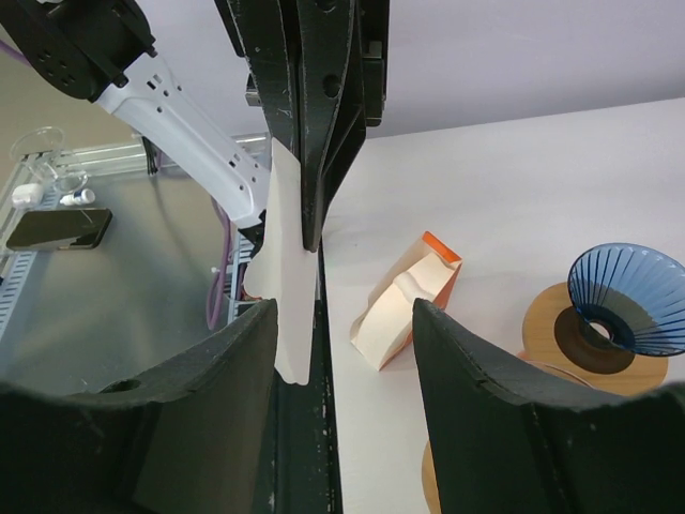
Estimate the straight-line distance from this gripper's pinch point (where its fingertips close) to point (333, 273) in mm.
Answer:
460

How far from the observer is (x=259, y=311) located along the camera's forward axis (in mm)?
128

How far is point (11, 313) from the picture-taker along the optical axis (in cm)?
62.7

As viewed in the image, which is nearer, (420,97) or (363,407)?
(363,407)

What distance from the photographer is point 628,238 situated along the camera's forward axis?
0.591m

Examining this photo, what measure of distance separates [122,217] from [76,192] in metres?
0.109

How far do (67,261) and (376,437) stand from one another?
560mm

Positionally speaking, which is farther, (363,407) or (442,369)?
(363,407)

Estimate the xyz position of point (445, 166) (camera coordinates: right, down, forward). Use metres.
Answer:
(0.165, -0.157, 0.703)

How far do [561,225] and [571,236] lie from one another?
0.071ft

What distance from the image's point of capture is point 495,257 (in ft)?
1.952

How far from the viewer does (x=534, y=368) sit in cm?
8.4

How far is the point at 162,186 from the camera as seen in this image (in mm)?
745

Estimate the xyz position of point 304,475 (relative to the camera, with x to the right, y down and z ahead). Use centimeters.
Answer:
(-4.8, 24.1, 46.3)

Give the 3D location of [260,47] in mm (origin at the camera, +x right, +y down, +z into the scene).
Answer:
(-35, -86, 169)

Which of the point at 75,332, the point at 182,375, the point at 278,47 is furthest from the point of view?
the point at 75,332

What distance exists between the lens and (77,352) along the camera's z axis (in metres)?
0.578

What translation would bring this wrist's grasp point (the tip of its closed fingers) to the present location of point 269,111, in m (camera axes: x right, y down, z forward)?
(-0.034, -0.083, 0.037)

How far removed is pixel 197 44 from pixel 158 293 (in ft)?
1.283

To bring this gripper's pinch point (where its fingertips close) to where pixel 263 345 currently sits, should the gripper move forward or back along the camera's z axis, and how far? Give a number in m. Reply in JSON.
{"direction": "back", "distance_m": 0.029}

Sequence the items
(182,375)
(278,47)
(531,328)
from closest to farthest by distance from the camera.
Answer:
(182,375), (278,47), (531,328)

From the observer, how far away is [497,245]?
60.6cm

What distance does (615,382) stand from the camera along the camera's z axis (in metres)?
0.353

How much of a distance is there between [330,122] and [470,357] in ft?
0.429

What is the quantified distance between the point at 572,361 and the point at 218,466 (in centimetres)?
36.7

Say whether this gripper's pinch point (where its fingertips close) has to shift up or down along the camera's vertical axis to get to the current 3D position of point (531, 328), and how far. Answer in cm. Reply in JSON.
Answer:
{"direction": "down", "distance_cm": 4.7}

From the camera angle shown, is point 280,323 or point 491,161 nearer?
point 280,323
